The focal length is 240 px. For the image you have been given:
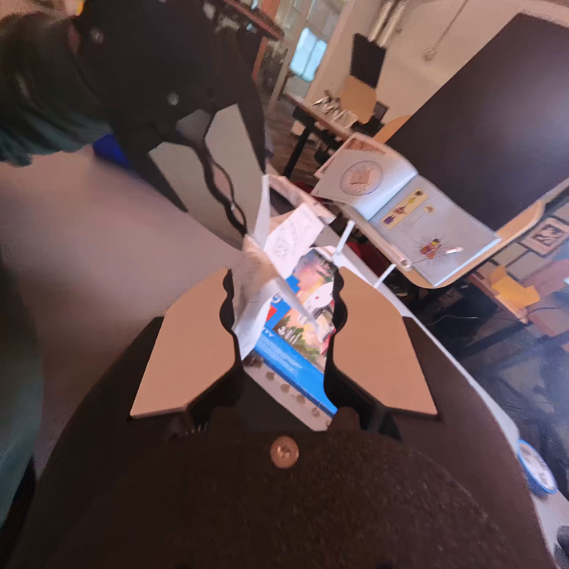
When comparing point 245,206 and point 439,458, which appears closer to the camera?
point 439,458

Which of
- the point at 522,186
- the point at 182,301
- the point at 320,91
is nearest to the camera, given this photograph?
the point at 182,301

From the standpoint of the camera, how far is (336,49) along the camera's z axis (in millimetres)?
4178

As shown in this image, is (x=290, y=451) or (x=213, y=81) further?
(x=213, y=81)

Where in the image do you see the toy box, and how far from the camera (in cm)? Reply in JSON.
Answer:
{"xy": [295, 338], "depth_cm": 32.0}

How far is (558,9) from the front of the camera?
2.863 metres

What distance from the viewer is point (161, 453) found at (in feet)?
0.161

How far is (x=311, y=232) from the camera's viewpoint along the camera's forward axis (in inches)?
9.95

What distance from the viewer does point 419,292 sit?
2.314 m

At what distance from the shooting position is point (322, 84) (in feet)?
14.778

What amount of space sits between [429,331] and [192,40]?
2.316m

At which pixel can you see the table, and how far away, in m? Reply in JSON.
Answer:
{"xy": [101, 246], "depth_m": 0.372}

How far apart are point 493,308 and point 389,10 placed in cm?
523.0

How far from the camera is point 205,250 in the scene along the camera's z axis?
47.2cm

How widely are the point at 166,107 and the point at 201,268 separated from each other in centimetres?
32.0

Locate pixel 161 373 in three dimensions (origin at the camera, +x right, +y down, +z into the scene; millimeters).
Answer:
(-36, 26, 70)

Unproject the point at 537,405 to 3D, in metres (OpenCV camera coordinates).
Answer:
(1.945, 0.930, 1.837)

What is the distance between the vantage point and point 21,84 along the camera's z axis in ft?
0.630

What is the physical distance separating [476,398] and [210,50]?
18.8 cm
